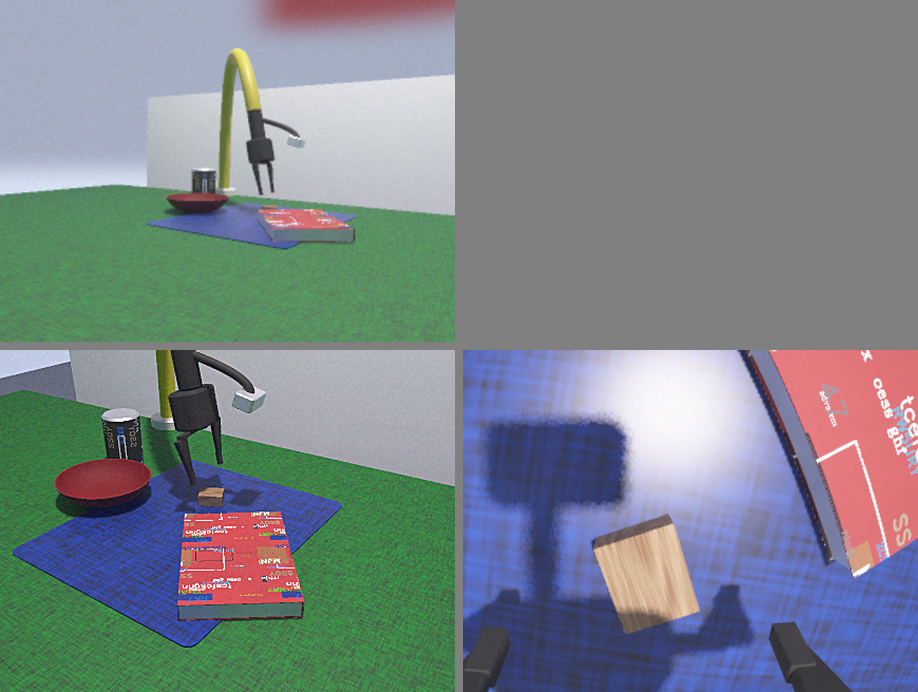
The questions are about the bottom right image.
Which has the larger depth value, the block at x=646, y=574 or the point at x=807, y=585? It would be the point at x=807, y=585.
Looking at this photo, what's the depth of the book at x=886, y=376, in cm? Its depth is about 15.9 cm.
39 cm: is the point at x=531, y=616 farther than that from the camera? no
In terms of distance to the camera, which is greater: the point at x=724, y=610 or the point at x=873, y=462? I'd go with the point at x=724, y=610.
Does the gap between the lens and the point at x=904, y=483 exceed 9.2 cm? yes
